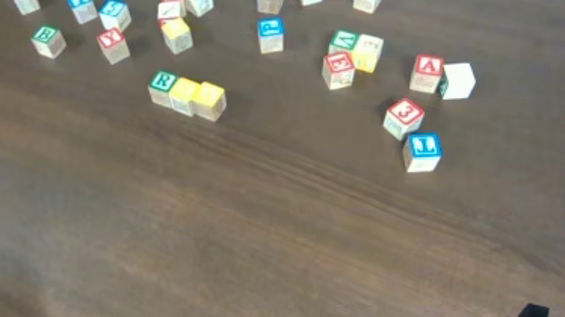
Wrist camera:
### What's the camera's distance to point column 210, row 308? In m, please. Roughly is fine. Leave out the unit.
0.49

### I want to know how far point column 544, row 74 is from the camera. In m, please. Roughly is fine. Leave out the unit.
0.65

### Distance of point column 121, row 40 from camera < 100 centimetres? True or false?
true

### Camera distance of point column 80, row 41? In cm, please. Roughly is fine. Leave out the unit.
69

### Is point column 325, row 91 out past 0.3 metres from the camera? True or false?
true

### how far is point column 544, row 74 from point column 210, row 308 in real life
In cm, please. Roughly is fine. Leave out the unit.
50

